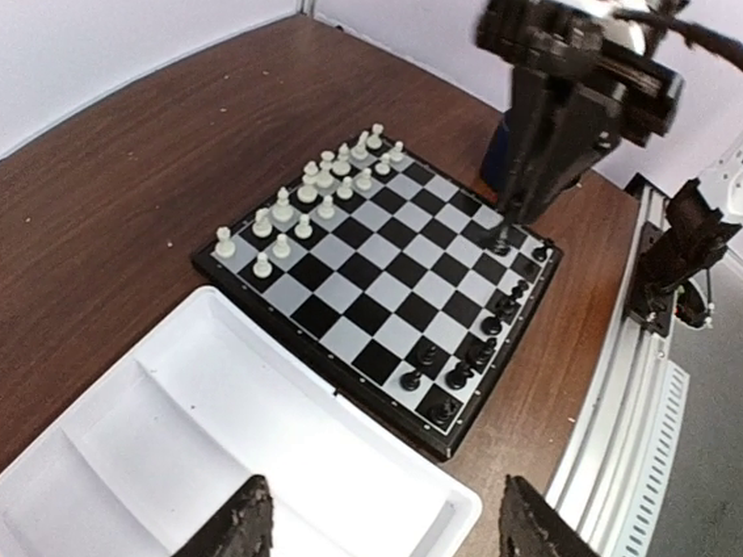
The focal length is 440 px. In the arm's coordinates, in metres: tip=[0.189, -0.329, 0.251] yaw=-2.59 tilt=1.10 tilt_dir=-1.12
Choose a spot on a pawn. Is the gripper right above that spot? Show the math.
Pawn: at (343, 192)
Spot straight below the gripper: (318, 543)
Error right in the image ≈ -0.005 m (measured in the arm's xy plane; from this camera angle, the point appears right of the landing spot)
Error up in the image ≈ 0.326 m
Image right, in the arm's axes = (cos(yaw), sin(yaw)) = (cos(-2.59), sin(-2.59)) = (-0.852, -0.524)
Image up, in the arm's axes = (-sin(yaw), cos(yaw)) = (0.524, -0.852)
Move = error right × image right + error up × image up = -0.005 × (-0.852, -0.524) + 0.326 × (0.524, -0.852) = (0.175, -0.275) m
Goal = tip + move = (0.189, -0.329) + (0.175, -0.275) = (0.364, -0.604) m
Distance to move = √(0.175² + (-0.275)²) = 0.326 m
Lined up (within 0.02 m)? 0.326 ≥ 0.02, so no
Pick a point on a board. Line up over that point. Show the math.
Board: at (378, 300)
Spot straight below the gripper: (318, 543)
Error right in the image ≈ 0.036 m
Error up in the image ≈ 0.206 m
Image right, in the arm's axes = (cos(yaw), sin(yaw)) = (cos(-2.59), sin(-2.59)) = (-0.852, -0.524)
Image up, in the arm's axes = (-sin(yaw), cos(yaw)) = (0.524, -0.852)
Move = error right × image right + error up × image up = 0.036 × (-0.852, -0.524) + 0.206 × (0.524, -0.852) = (0.077, -0.194) m
Goal = tip + move = (0.189, -0.329) + (0.077, -0.194) = (0.266, -0.523) m
Distance to move = √(0.077² + (-0.194)²) = 0.209 m
Lined up to begin with (within 0.02 m)? 0.209 ≥ 0.02, so no
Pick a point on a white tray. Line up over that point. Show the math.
White tray: at (206, 407)
Spot straight below the gripper: (318, 543)
Error right in the image ≈ -0.095 m
Error up in the image ≈ 0.094 m
Image right, in the arm's axes = (cos(yaw), sin(yaw)) = (cos(-2.59), sin(-2.59)) = (-0.852, -0.524)
Image up, in the arm's axes = (-sin(yaw), cos(yaw)) = (0.524, -0.852)
Move = error right × image right + error up × image up = -0.095 × (-0.852, -0.524) + 0.094 × (0.524, -0.852) = (0.130, -0.030) m
Goal = tip + move = (0.189, -0.329) + (0.130, -0.030) = (0.319, -0.359) m
Distance to move = √(0.130² + (-0.030)²) = 0.133 m
Lined up to begin with (within 0.02 m)? 0.133 ≥ 0.02, so no
